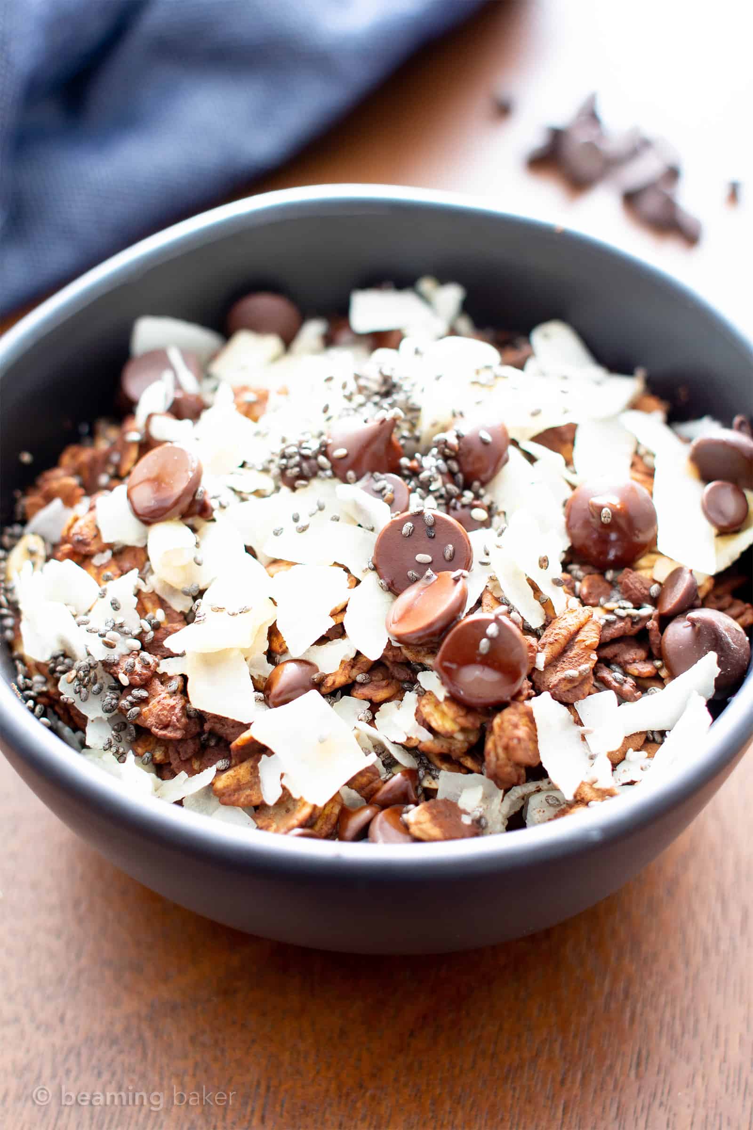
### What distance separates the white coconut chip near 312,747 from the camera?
208 mm

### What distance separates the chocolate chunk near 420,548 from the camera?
220 mm

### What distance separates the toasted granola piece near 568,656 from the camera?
216 mm

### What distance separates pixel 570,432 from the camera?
250 mm

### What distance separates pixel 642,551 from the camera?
231 mm

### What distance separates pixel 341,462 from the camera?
234 mm

